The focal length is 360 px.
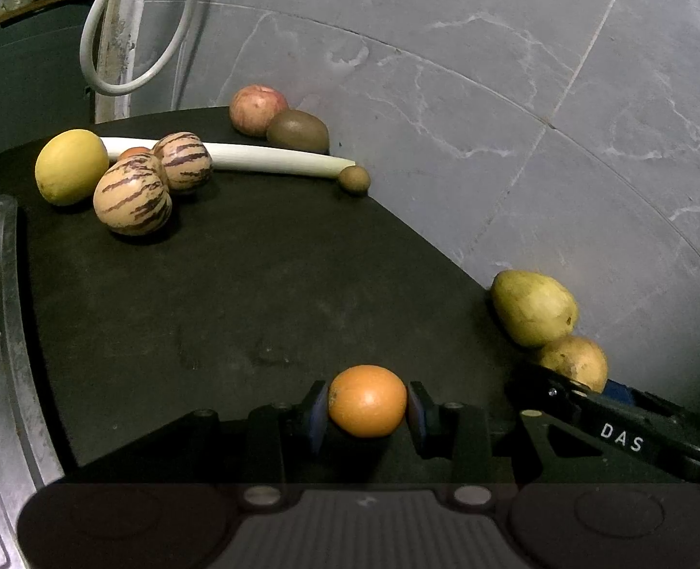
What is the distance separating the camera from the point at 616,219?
0.206 m

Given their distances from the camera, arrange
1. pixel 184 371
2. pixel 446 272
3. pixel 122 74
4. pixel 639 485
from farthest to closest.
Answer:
pixel 122 74 > pixel 446 272 > pixel 184 371 > pixel 639 485

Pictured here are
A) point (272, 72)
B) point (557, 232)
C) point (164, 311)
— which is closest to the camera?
point (164, 311)

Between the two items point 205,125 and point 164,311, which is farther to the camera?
point 205,125

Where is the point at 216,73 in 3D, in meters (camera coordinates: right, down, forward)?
(-0.211, -0.329, 0.460)

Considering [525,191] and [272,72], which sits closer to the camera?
[525,191]

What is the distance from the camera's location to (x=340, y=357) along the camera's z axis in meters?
0.198

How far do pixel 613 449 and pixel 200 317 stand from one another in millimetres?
194

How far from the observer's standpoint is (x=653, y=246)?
7.49 inches

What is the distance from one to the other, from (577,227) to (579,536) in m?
0.250

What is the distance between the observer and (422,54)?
0.859ft

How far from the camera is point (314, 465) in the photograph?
0.486 feet

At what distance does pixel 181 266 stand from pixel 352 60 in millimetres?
257

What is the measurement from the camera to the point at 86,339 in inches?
5.94

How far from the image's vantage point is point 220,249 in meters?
0.230

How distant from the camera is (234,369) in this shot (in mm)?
171

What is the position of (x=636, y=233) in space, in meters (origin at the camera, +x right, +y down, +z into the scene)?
(0.207, -0.041, 0.198)

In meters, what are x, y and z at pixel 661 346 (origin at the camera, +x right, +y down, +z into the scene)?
(0.246, 0.045, 0.202)

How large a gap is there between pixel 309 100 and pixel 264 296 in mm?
260

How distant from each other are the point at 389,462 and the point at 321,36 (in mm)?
392

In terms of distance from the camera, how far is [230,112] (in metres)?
0.355

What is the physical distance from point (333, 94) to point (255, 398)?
308mm

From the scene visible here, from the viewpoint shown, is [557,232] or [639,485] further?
[557,232]
